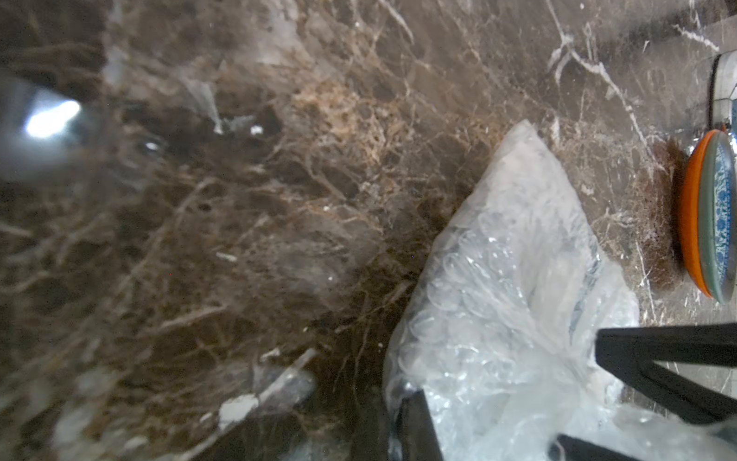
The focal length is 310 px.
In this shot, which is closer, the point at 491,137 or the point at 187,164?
the point at 187,164

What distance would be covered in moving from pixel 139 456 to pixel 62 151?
0.214 feet

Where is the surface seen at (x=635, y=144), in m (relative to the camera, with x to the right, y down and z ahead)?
(0.199, -0.060, 0.217)

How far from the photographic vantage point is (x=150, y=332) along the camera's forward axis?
76mm

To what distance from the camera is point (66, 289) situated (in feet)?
0.227

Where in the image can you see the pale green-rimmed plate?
[719,218]

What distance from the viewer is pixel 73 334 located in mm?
70

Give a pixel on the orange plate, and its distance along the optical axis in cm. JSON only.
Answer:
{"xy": [687, 218], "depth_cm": 24.8}

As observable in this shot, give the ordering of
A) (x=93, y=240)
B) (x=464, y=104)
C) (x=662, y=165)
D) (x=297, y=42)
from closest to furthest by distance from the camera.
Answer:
1. (x=93, y=240)
2. (x=297, y=42)
3. (x=464, y=104)
4. (x=662, y=165)

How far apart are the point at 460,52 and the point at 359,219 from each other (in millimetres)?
79

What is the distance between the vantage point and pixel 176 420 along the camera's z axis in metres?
0.080

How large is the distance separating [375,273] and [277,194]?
4.0cm

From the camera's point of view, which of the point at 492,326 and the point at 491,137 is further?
the point at 491,137

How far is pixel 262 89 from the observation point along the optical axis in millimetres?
87

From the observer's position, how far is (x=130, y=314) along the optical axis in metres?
0.074

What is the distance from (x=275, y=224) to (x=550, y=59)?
0.162 metres

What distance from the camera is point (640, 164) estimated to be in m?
0.223

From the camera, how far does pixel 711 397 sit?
9.6 centimetres

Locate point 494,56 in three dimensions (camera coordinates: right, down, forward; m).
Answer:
(0.057, -0.073, 0.134)
